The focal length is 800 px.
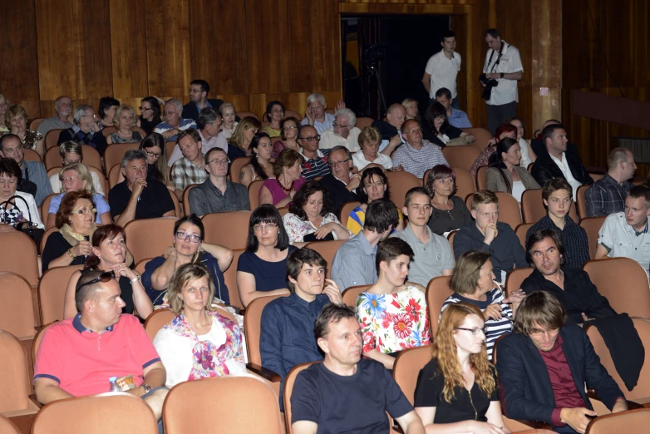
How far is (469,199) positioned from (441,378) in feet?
9.48

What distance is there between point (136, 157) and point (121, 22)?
398 centimetres

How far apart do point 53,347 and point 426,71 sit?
7239 millimetres

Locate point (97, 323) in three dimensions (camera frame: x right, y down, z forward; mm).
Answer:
(-916, 427, 3211)

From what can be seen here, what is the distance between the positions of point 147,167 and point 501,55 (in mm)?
4974

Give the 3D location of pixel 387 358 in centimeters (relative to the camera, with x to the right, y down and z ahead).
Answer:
(28, 63, 352)

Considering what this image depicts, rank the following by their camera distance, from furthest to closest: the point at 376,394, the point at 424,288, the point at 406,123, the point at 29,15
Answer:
the point at 29,15 > the point at 406,123 > the point at 424,288 > the point at 376,394

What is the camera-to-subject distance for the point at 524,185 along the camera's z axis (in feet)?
20.8

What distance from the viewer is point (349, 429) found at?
9.30 ft

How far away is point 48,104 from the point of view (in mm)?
8781

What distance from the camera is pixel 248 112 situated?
30.5 ft

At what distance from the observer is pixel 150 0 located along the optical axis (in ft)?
29.8

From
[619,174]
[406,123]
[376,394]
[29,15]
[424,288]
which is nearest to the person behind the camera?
[376,394]

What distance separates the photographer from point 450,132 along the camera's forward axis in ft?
26.5

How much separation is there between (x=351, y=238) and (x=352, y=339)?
6.37ft

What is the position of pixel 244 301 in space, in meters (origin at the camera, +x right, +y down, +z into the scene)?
(-0.41, 0.43, 4.11)

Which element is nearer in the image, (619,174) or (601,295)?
(601,295)

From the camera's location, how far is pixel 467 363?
3027mm

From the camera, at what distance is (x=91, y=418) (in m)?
2.56

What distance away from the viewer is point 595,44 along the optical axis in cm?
954

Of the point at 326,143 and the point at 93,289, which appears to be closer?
the point at 93,289

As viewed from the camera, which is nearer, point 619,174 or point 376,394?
point 376,394

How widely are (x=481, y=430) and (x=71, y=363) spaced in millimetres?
1608
